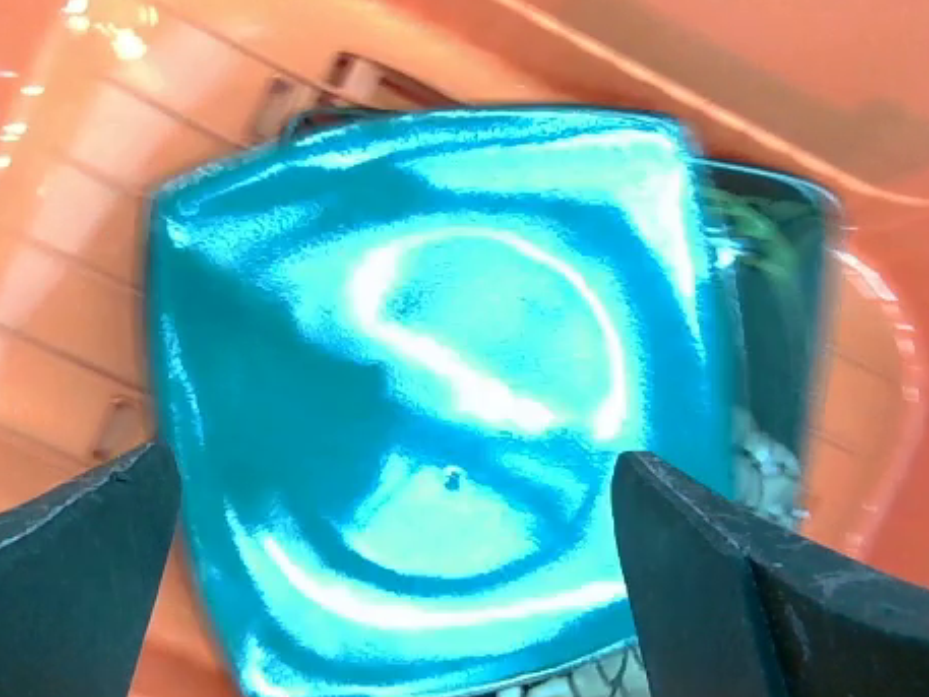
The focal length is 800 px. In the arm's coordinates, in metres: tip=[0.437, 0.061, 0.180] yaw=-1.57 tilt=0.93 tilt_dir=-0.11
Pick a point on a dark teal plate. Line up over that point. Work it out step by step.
Dark teal plate: at (436, 389)
Where the gripper would land: (366, 446)
Error right in the picture ≈ 0.020 m
Error up in the picture ≈ 0.016 m
Picture right, in the arm's axes = (cos(yaw), sin(yaw)) = (cos(-1.57), sin(-1.57)) = (0.001, -1.000)
Picture up, in the arm's axes = (-sin(yaw), cos(yaw)) = (1.000, 0.001)
Move = error right * picture right + error up * picture up = 0.020 * (0.001, -1.000) + 0.016 * (1.000, 0.001) = (0.016, -0.020) m
New position = tip + move = (0.437, 0.061) + (0.016, -0.020) = (0.453, 0.041) m
Length of the move = sqrt(0.016^2 + (-0.020)^2) = 0.026 m
Lined up before the move (within 0.02 m)? 0.026 >= 0.02, so no
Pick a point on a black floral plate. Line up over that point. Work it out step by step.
Black floral plate: at (785, 320)
Where the gripper would land: (366, 446)
Error right in the picture ≈ 0.148 m
Error up in the picture ≈ 0.041 m
Picture right, in the arm's axes = (cos(yaw), sin(yaw)) = (cos(-1.57), sin(-1.57)) = (0.001, -1.000)
Picture up, in the arm's axes = (-sin(yaw), cos(yaw)) = (1.000, 0.001)
Move = error right * picture right + error up * picture up = 0.148 * (0.001, -1.000) + 0.041 * (1.000, 0.001) = (0.041, -0.148) m
New position = tip + move = (0.437, 0.061) + (0.041, -0.148) = (0.478, -0.087) m
Length of the move = sqrt(0.041^2 + (-0.148)^2) = 0.154 m
Lined up before the move (within 0.02 m)? 0.154 >= 0.02, so no
